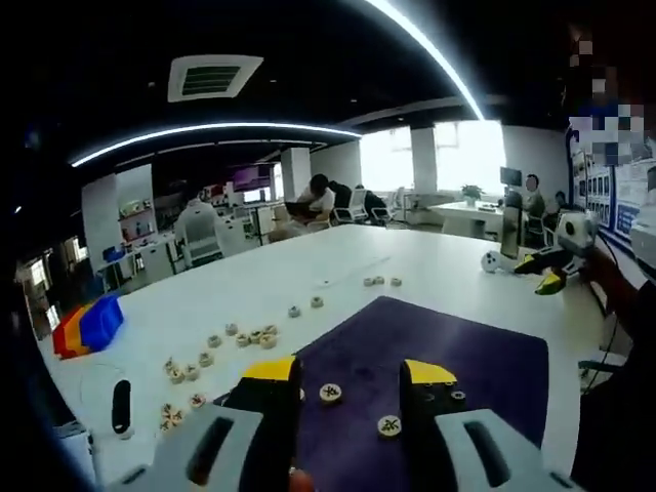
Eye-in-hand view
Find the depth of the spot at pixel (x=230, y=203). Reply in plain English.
Seen from the camera, the spot at pixel (x=230, y=203) lies at a depth of 5.00 m.

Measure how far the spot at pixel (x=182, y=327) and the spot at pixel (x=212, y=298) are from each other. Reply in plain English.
The Euclidean distance from the spot at pixel (x=182, y=327) to the spot at pixel (x=212, y=298) measures 0.14 m.

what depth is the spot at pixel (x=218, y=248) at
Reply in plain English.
From the look of it, the spot at pixel (x=218, y=248) is 2.34 m from the camera.

